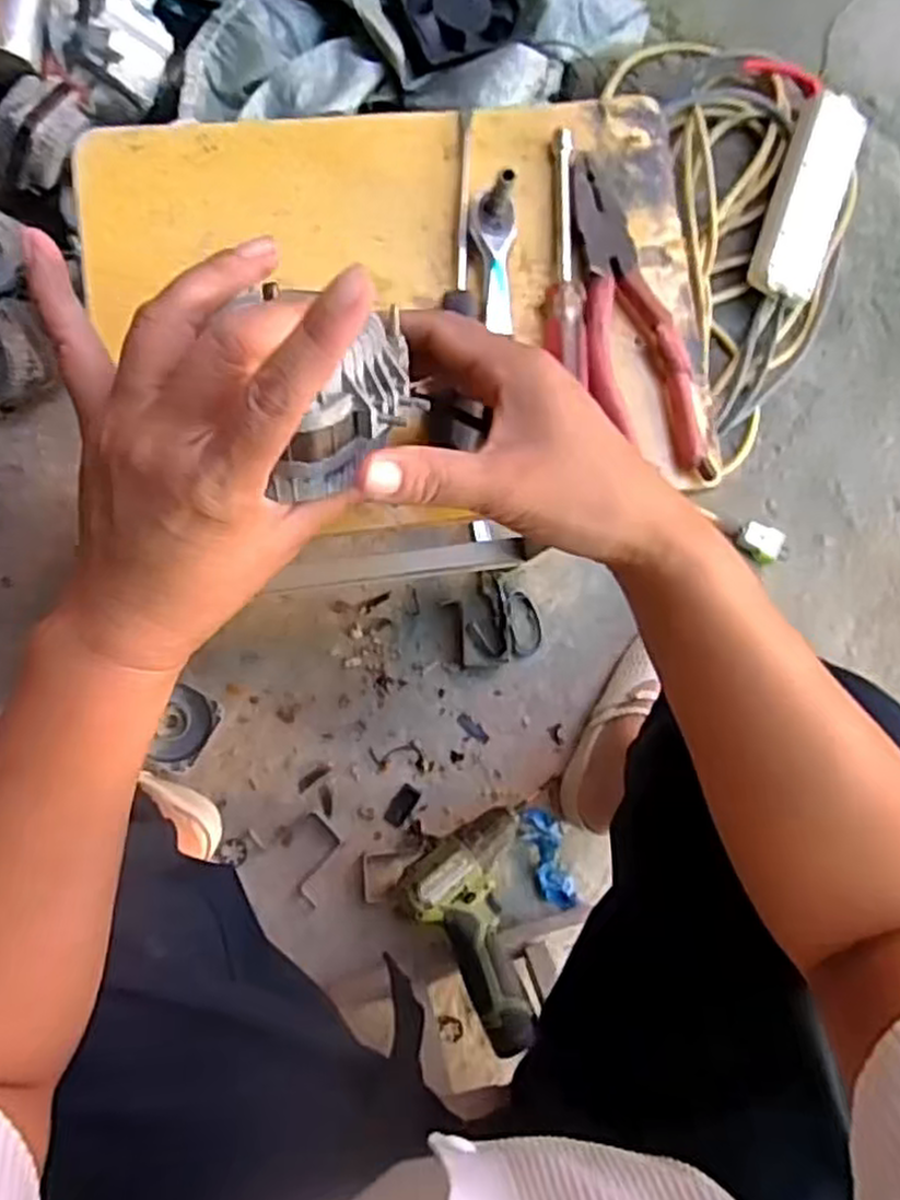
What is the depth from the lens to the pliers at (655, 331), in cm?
45.8
